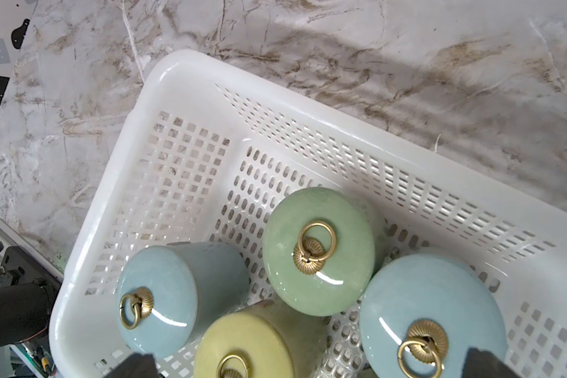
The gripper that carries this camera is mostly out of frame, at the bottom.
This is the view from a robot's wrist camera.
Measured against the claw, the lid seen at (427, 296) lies right.
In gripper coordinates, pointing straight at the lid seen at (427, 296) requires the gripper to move down.
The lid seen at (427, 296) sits 18.6 centimetres from the camera.
